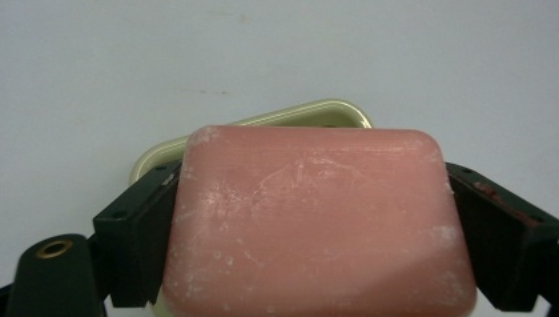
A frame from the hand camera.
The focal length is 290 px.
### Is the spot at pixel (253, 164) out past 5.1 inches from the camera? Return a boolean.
False

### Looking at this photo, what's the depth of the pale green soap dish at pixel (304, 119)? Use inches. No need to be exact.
6 inches.

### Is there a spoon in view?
No, there isn't.

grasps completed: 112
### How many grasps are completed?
112 grasps

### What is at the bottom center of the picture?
It is a pink bar with rounded corners that looks like soap.

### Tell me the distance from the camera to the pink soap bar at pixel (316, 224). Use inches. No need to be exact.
3 inches.

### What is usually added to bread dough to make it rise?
Yeast

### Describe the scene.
A pink, soap-like bar with whitish scuffs is between two dark gripper fingers. Behind it is a pale green dish with a raised rim, on a plain, light-colored surface.

